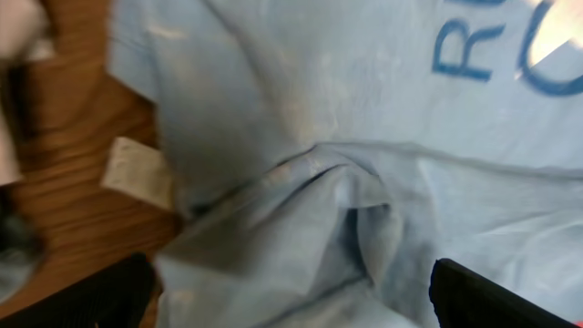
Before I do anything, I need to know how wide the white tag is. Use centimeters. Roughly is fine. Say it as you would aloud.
Three centimetres.
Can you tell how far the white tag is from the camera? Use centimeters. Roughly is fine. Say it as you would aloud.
Fifteen centimetres.
